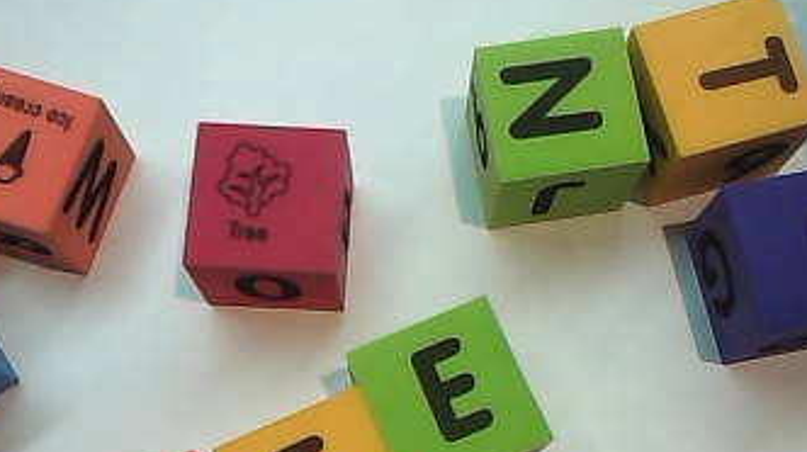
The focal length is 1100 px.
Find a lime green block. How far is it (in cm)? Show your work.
Position in the image: (455, 404)
Edge pixels: (381, 431), (517, 366)
Size in the image = sqrt((517 - 381)^2 + (431 - 366)^2) = 151 px
Actual size ≈ 4.7 cm
Distance = focal length * actual size / size in the image = 1100 * 4.7 / 151 = 34.2 cm
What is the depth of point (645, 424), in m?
0.39
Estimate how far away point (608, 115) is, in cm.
36.7
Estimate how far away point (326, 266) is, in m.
0.35
